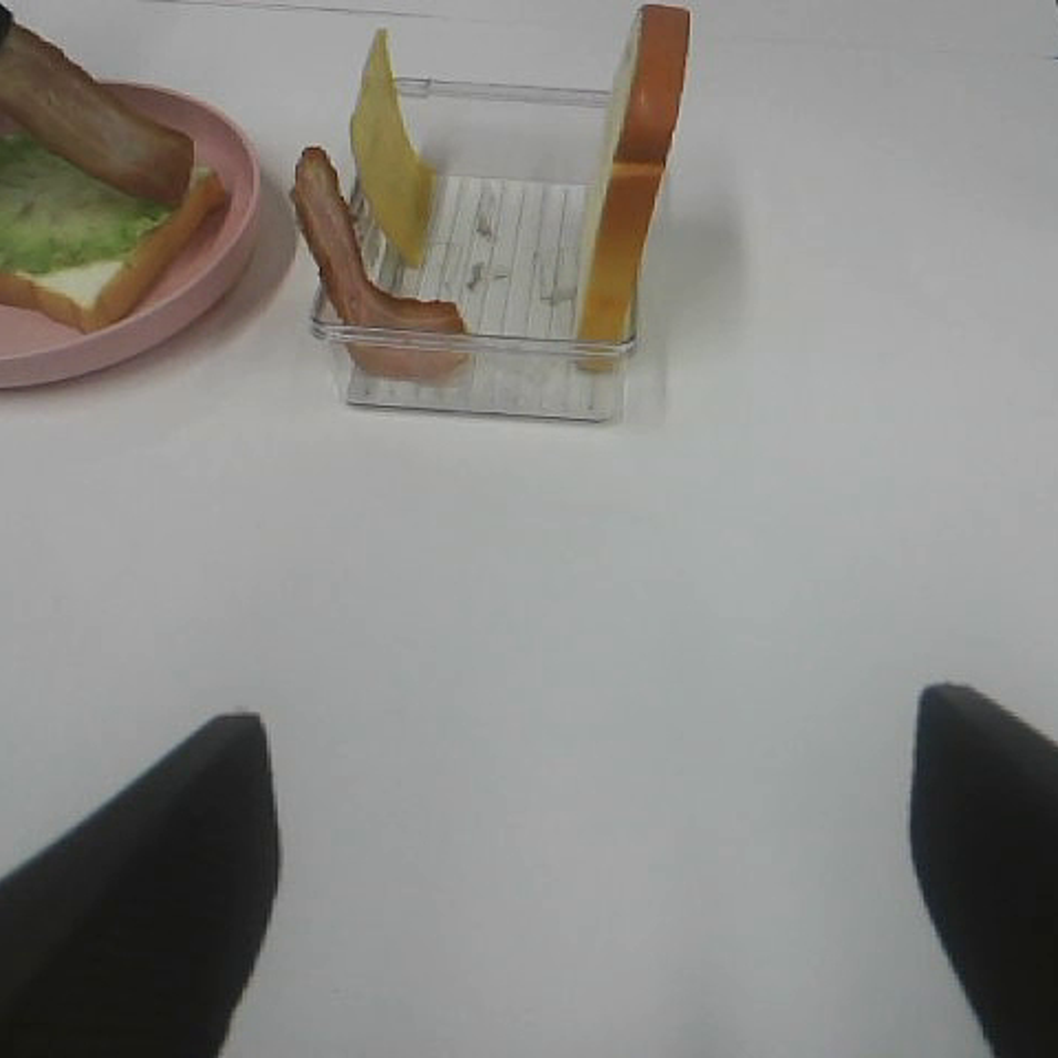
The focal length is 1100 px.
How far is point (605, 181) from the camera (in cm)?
43.1
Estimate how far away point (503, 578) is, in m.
0.421
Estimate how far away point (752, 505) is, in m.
0.448
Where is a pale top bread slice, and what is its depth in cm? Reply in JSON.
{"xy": [649, 87], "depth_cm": 40.7}
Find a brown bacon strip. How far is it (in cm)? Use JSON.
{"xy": [31, 82], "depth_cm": 46.4}
